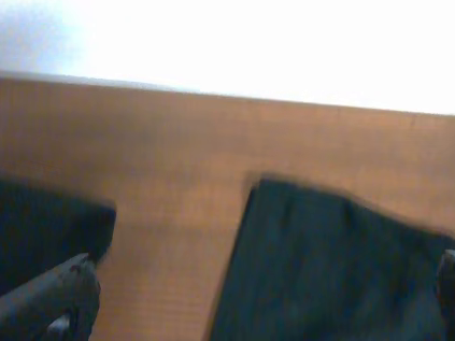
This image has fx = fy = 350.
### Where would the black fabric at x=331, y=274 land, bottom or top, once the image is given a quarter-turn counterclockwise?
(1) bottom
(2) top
2

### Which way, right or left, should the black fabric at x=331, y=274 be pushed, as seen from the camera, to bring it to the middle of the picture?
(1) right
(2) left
2

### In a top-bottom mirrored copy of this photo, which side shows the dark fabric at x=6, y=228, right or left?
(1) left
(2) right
1

